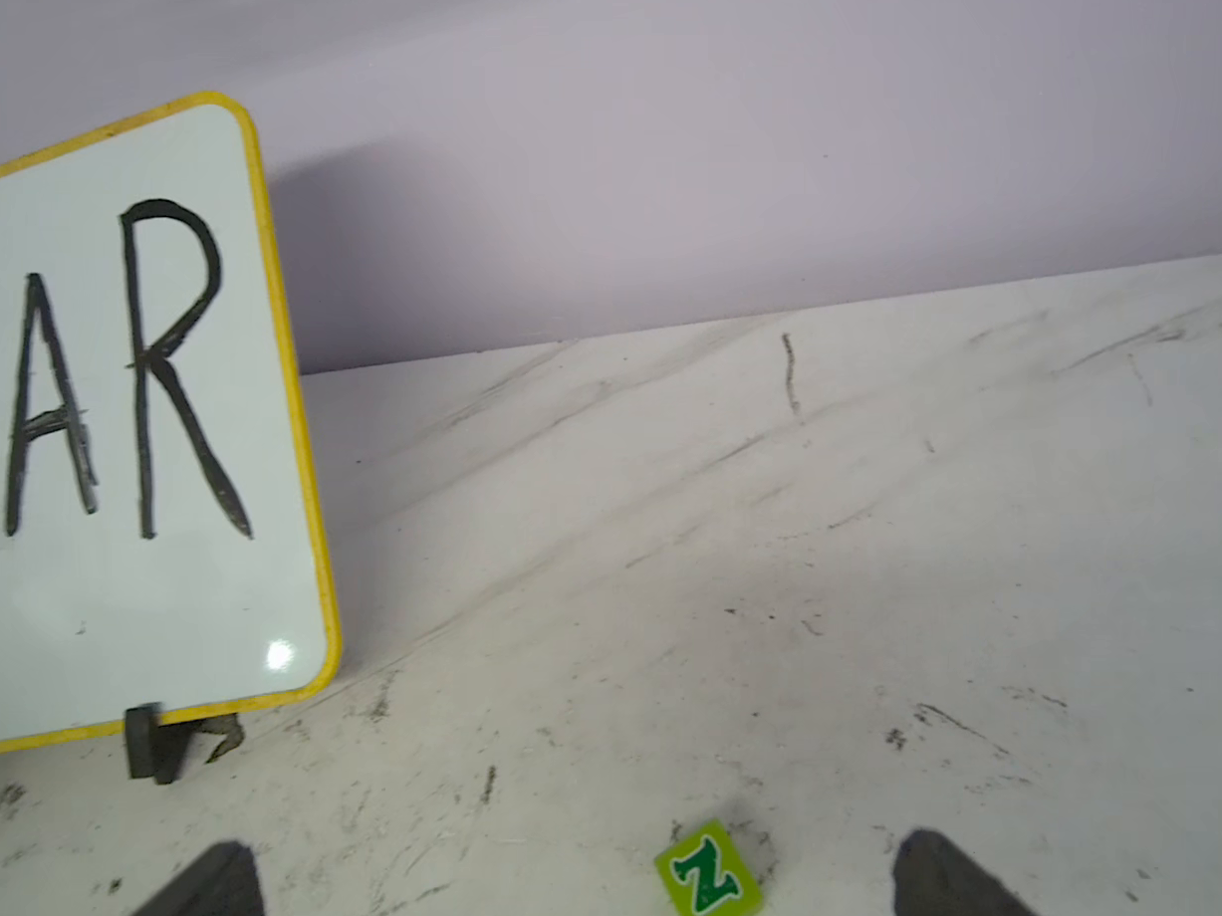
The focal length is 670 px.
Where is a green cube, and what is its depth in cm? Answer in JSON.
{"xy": [716, 896], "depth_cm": 23.7}
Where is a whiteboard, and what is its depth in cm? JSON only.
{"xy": [46, 552], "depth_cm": 34.4}
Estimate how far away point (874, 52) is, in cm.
36.9
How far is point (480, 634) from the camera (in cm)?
35.2
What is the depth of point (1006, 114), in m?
0.381
